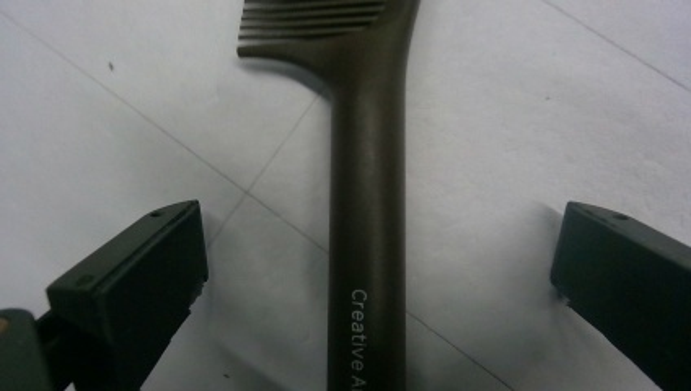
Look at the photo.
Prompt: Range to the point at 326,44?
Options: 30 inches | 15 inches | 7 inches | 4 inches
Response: 4 inches

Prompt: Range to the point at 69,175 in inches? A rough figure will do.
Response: 4 inches

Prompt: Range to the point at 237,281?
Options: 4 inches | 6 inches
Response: 4 inches

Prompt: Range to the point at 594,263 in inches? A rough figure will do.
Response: 3 inches

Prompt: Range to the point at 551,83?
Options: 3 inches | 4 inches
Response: 4 inches

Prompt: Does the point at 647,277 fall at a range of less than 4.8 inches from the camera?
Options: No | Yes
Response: Yes

